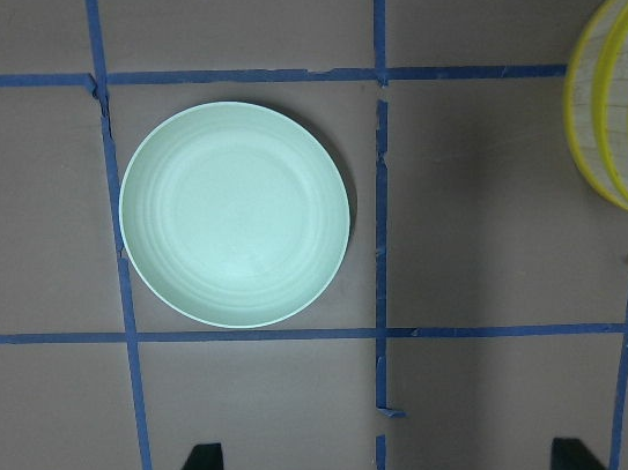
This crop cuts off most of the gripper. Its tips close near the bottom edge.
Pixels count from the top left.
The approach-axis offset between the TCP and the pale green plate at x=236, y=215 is 0.336 meters.
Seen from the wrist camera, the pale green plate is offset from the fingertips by 0.111 meters left.
